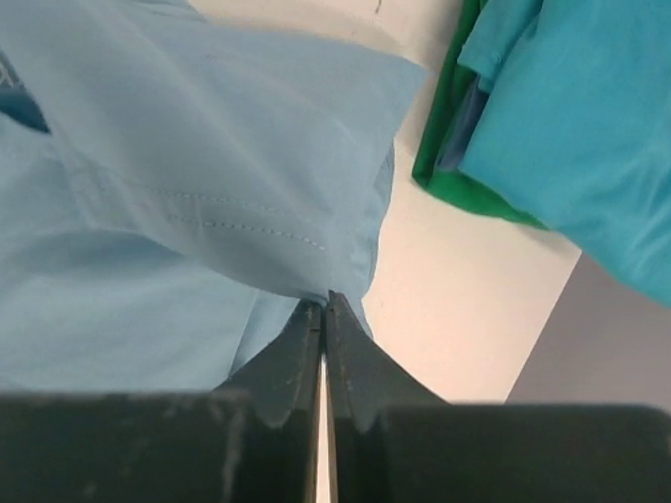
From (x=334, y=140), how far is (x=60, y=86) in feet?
0.389

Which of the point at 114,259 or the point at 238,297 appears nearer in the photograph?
the point at 114,259

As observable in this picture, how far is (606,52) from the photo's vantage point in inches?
10.73

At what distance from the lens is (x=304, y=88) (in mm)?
247

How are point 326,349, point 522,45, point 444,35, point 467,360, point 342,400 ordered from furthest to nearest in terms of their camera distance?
point 467,360 > point 444,35 > point 522,45 > point 326,349 > point 342,400

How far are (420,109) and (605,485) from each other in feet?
1.036

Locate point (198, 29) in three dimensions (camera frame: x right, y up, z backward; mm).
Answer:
(-63, 101, -231)

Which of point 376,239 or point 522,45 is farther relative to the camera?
point 376,239

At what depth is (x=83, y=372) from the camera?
0.261 m

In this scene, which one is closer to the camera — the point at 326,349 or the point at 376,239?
the point at 326,349

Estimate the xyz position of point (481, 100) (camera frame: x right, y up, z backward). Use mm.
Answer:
(82, 85, -289)

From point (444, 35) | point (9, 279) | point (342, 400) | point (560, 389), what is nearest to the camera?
point (342, 400)

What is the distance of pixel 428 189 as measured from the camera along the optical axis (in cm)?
33.7

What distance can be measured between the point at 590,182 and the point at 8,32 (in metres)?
0.291

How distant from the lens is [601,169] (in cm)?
28.9

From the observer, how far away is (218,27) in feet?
0.776

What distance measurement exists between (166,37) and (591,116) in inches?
8.75

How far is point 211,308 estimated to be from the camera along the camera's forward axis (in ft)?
0.937

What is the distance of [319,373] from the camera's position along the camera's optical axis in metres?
0.092

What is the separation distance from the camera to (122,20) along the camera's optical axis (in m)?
0.208

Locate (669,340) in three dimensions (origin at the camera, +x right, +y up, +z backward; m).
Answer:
(0.277, -0.074, -0.431)

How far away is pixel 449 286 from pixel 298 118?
198 mm

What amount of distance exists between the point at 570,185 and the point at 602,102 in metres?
0.047
